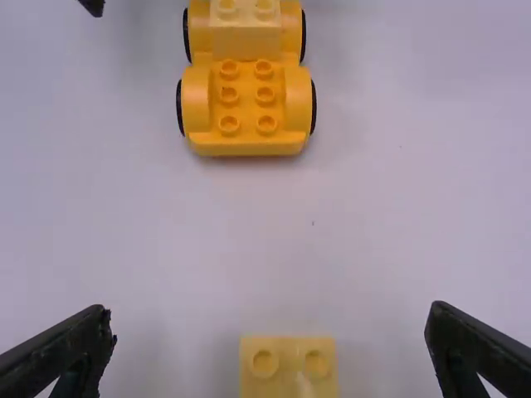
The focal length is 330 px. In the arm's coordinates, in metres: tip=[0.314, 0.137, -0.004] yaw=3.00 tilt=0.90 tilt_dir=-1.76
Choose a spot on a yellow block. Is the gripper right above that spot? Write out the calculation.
Yellow block: at (288, 365)
Spot straight below the gripper: (263, 330)
Offset right in the image ≈ 0.007 m
Offset up in the image ≈ -0.012 m
Image right, in the arm's axes = (cos(yaw), sin(yaw)) = (cos(3.00), sin(3.00)) = (-0.990, 0.141)
Image up, in the arm's axes = (-sin(yaw), cos(yaw)) = (-0.141, -0.990)
Move = offset right · image right + offset up · image up = 0.007 · (-0.990, 0.141) + (-0.012) · (-0.141, -0.990) = (-0.005, 0.013) m
Goal = tip + move = (0.314, 0.137) + (-0.005, 0.013) = (0.309, 0.150) m
Length of the move = √((-0.005)² + 0.013²) = 0.014 m
Lined up (within 0.02 m)? 0.014 < 0.02, so yes
